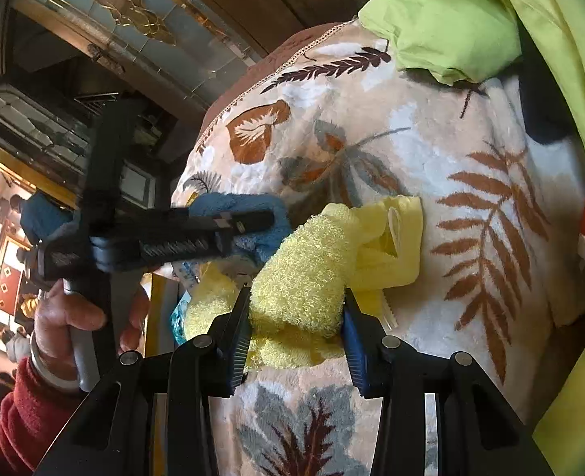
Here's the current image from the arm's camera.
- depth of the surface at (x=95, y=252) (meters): 0.105
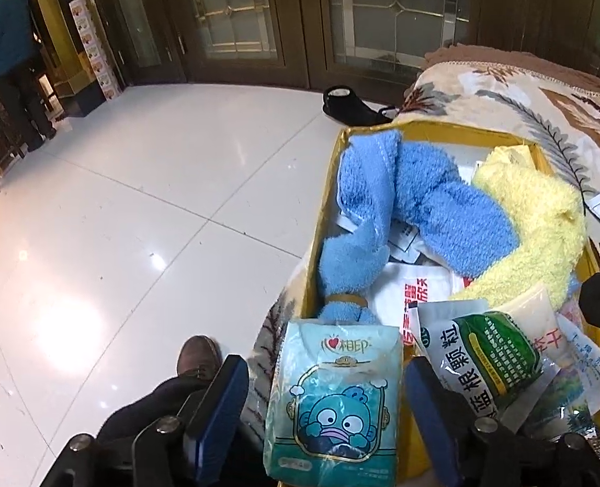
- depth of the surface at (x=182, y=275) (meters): 0.782
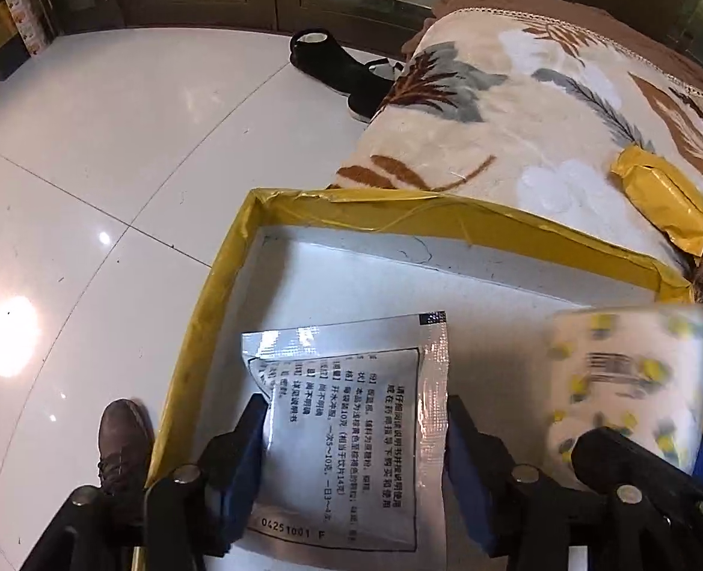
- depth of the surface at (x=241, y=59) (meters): 0.918
